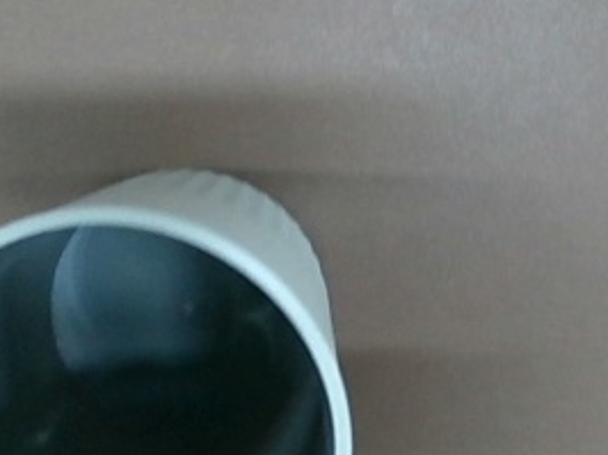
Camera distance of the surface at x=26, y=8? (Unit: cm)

~22.9cm

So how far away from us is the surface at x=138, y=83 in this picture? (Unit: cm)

~23.2cm

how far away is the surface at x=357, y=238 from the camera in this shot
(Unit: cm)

~23.7cm

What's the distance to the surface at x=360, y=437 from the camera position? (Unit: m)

~0.247m

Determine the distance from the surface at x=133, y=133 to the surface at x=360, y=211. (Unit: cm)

~6.3cm

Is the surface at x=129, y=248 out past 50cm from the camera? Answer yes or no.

no

